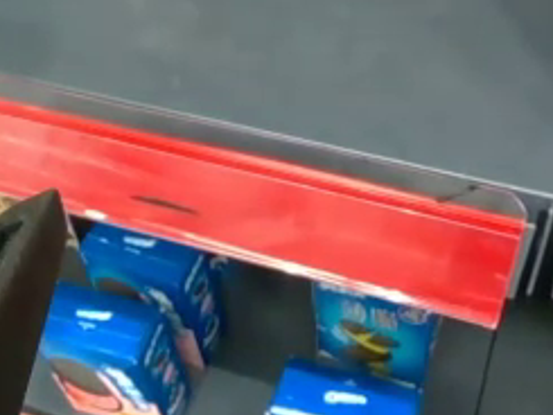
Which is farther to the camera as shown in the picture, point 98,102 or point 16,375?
point 98,102

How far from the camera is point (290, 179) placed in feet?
0.856

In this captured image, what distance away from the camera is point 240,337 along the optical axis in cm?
70.6

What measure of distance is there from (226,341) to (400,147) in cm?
48.3

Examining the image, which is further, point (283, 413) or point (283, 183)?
point (283, 413)

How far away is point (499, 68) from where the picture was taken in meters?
0.278

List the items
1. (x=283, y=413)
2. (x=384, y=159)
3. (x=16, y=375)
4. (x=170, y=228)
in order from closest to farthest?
(x=16, y=375) < (x=384, y=159) < (x=170, y=228) < (x=283, y=413)

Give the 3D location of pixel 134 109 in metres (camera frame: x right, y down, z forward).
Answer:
(-0.053, -0.037, 0.282)

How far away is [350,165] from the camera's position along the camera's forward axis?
10.13 inches

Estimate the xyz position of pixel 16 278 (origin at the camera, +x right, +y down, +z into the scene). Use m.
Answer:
(-0.035, 0.010, 0.100)

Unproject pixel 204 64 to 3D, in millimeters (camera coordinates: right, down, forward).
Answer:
(-28, -56, 294)

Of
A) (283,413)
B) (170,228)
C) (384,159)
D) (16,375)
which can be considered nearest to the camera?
(16,375)

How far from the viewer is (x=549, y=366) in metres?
0.658

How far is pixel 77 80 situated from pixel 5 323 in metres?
0.213

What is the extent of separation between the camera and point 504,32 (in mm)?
291

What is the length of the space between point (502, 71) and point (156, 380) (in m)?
0.401

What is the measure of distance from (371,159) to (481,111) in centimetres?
4.6

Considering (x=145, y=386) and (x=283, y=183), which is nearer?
(x=283, y=183)

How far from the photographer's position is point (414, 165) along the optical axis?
24.9 cm

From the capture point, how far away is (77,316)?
56.4cm

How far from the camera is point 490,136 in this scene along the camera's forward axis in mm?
256

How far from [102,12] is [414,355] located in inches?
15.40

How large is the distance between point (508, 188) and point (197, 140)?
11.3 centimetres
